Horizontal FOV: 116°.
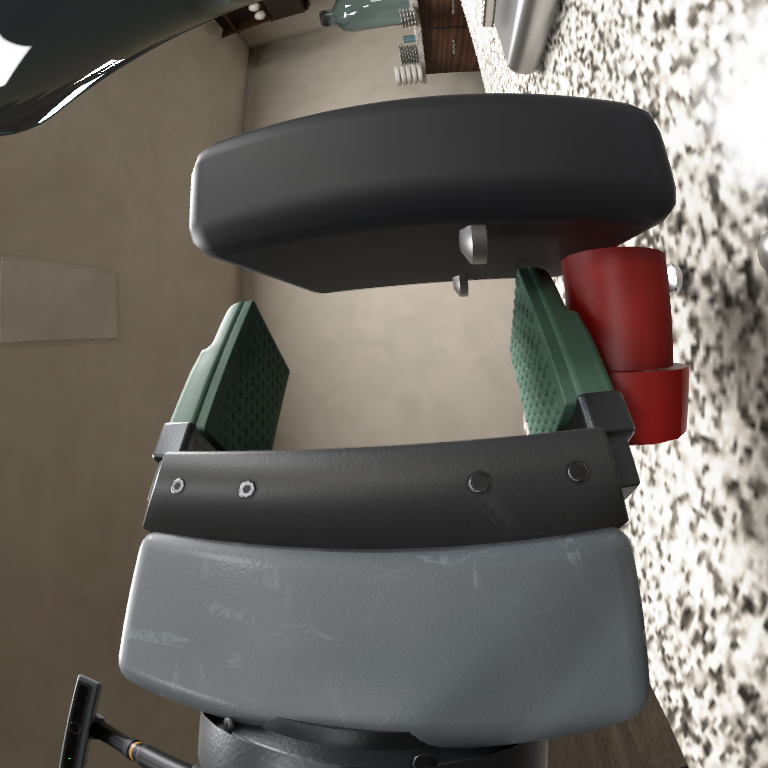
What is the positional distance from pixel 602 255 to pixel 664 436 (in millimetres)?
51

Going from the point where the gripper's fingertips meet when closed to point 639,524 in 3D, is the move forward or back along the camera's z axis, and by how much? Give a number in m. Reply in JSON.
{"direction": "forward", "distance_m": 0.033}

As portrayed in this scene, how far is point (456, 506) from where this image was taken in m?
0.060

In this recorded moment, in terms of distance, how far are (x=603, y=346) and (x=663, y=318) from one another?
2.0 cm

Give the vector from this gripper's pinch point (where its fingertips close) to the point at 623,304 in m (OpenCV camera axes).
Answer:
(0.061, 0.000, -0.045)

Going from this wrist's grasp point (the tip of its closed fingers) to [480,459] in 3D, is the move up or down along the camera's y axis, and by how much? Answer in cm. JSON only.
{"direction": "down", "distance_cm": 3.4}

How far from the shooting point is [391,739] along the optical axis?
36 millimetres

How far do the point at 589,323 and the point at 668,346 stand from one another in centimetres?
2.5

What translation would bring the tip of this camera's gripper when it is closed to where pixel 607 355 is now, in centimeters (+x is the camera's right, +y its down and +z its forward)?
(5.8, 1.3, -4.1)

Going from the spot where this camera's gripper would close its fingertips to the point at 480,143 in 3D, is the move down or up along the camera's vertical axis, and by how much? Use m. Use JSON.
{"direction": "up", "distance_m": 0.024}

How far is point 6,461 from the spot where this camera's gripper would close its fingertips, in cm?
216.4

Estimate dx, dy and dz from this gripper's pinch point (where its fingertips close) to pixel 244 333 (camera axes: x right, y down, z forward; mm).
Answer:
(-45, 5, -17)

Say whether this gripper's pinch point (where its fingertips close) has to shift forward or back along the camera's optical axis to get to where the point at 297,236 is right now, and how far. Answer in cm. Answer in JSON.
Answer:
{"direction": "back", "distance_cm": 5.8}

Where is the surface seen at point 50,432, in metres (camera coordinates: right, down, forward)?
(-1.807, 0.263, 1.486)

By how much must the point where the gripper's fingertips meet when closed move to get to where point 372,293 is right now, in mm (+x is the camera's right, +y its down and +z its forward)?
(-110, -834, 3386)

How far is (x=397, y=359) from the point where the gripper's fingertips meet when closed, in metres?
3.429

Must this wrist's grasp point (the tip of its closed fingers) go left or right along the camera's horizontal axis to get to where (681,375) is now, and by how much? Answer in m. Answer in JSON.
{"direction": "right", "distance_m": 0.078}

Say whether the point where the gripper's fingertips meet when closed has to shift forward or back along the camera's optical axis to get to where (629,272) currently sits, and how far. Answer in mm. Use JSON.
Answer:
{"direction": "back", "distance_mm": 47}

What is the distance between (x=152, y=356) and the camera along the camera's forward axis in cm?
240.5

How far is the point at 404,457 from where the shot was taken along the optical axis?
0.067m
